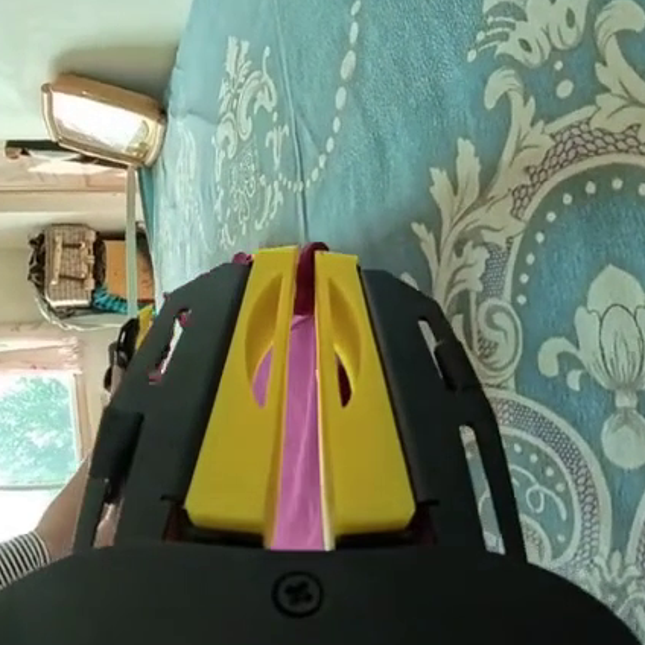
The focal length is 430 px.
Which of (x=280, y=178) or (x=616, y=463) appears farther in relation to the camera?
(x=280, y=178)

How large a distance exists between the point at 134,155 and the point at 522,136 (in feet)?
6.189

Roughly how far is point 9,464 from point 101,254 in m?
2.938

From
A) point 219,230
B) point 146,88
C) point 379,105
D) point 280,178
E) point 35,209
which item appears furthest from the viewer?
point 35,209

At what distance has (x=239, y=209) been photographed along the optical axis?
0.651 metres

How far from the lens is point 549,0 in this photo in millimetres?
149

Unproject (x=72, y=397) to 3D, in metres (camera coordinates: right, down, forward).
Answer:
(-2.786, 0.912, 4.282)

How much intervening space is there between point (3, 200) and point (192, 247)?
9.042 feet

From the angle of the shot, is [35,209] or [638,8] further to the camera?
[35,209]

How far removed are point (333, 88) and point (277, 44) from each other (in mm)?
180

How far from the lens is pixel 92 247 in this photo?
10.798 feet

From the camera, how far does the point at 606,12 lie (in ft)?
0.416

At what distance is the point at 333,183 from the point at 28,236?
4143 mm

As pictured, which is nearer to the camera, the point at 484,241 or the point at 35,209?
the point at 484,241

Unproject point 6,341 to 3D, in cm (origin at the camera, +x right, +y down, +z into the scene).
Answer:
(-327.3, 29.2, 372.2)

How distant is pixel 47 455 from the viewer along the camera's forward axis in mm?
4264

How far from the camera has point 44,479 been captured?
14.009ft

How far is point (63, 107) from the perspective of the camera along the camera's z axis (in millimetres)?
1251

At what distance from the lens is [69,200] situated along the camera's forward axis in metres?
2.879

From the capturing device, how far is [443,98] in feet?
0.744

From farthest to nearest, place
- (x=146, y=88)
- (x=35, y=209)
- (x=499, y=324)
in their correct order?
1. (x=35, y=209)
2. (x=146, y=88)
3. (x=499, y=324)

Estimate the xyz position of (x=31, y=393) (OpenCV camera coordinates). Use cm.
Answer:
(-325.9, 88.9, 413.0)

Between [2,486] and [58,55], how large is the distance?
16.703 ft
